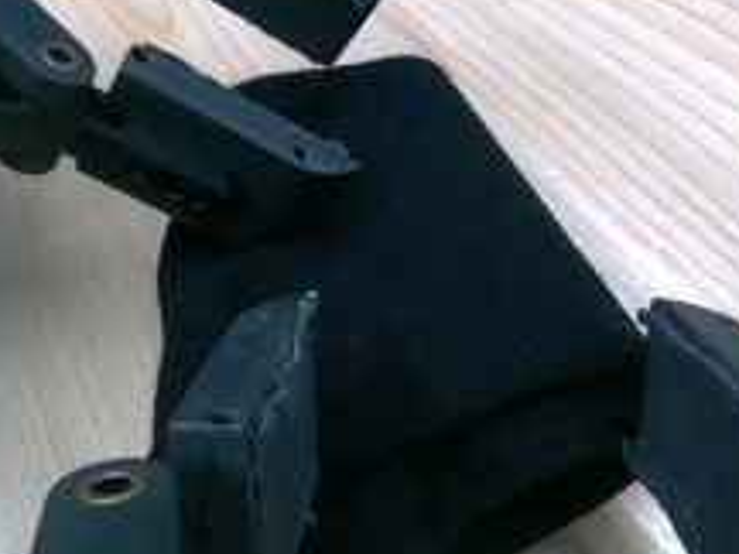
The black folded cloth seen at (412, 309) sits 99 millimetres from the camera.
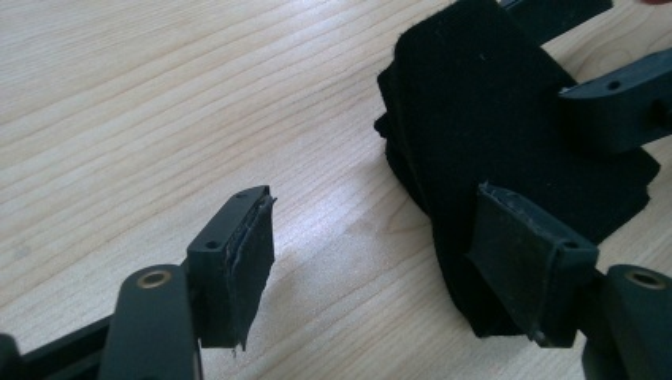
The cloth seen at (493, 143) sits 104 millimetres from the camera.
